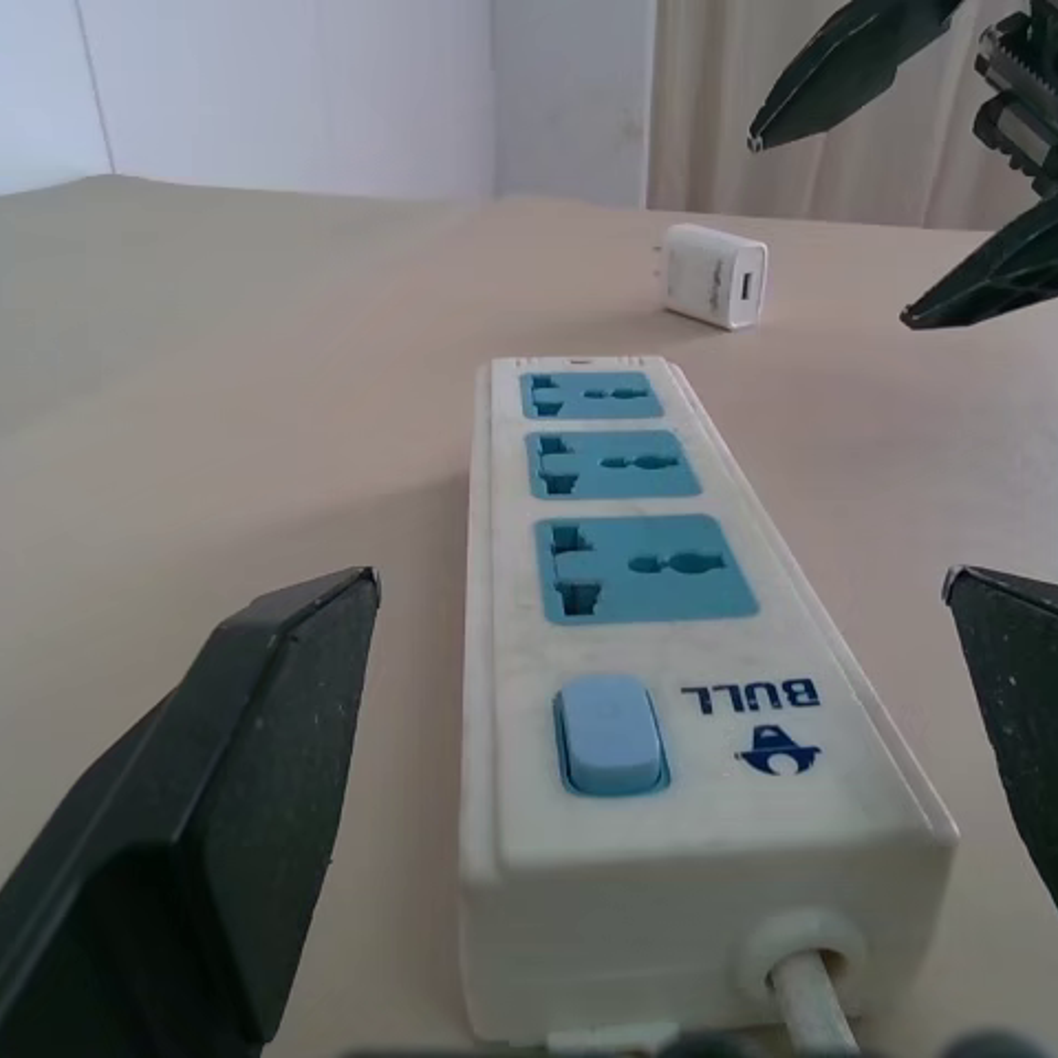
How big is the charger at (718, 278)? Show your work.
Actual span ≈ 4.6 cm
Edge pixels: (665, 267), (764, 289)
Span in the image = √((764 − 665)² + (289 − 267)²) = 101 px
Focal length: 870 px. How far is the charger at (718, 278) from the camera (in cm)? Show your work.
Distance = focal length × actual span ÷ span in the image = 870 × 4.6 ÷ 101 = 39.6 cm
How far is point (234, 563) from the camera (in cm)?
20.8
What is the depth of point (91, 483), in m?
0.24
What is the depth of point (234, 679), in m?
0.07
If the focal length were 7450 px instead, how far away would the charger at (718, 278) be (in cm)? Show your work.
Distance = focal length × actual span ÷ span in the image = 7450 × 4.6 ÷ 101 = 339.3 cm
